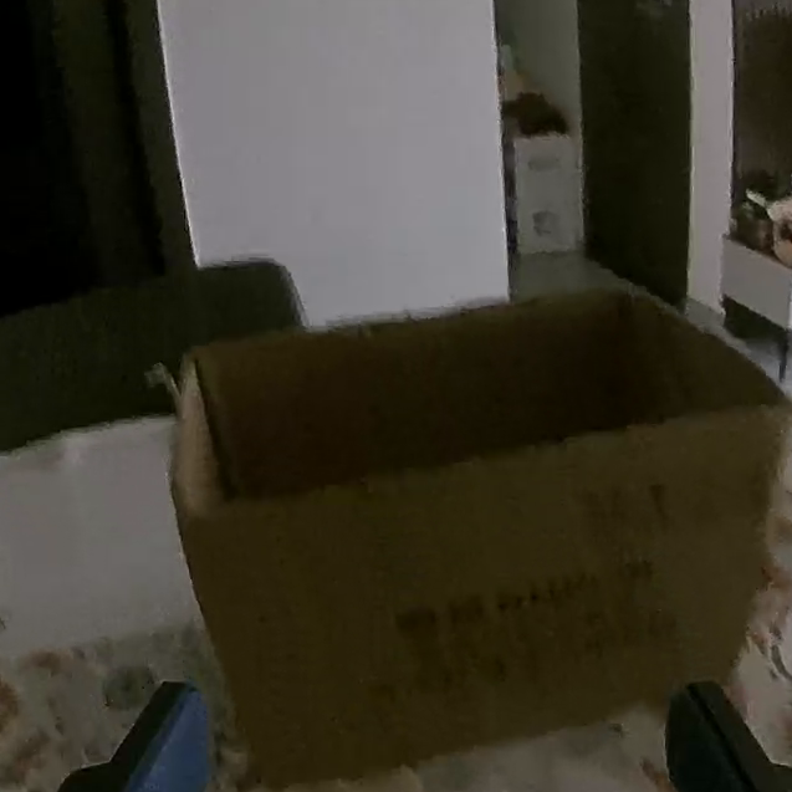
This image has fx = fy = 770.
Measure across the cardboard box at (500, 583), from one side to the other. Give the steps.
Physical span ≈ 20.2 cm
Edges: (463, 312), (521, 736)
Span in pixels = √((521 − 463)² + (736 − 312)²) = 428 px
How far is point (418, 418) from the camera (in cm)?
38.7
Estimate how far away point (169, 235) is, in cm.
124.2
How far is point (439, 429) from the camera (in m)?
0.393
